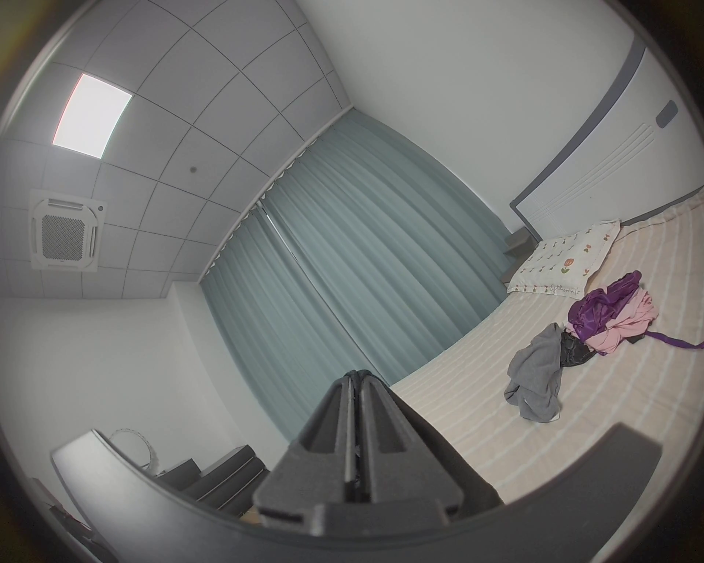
**Question:** depth of the surface at [419, 264]
A. 0.3 meters
B. 0.7 meters
C. 1.5 meters
**Answer:** C

**Question:** Give the 3D distance separating the surface at [351, 275] and the surface at [186, 265].
A. 4.3 meters
B. 2.3 meters
**Answer:** B

**Question:** From where the camera is, is the surface at [186, 265] the more distant one compared to the surface at [321, 110]?
A. No
B. Yes
**Answer:** B

**Question:** please estimate depth for the surface at [226, 270]
A. 2.3 meters
B. 1.3 meters
C. 4.2 meters
D. 0.7 meters
**Answer:** A

**Question:** What depth would a depth sensor at the camera report for the surface at [351, 275]?
A. 1.0 meters
B. 1.7 meters
**Answer:** B

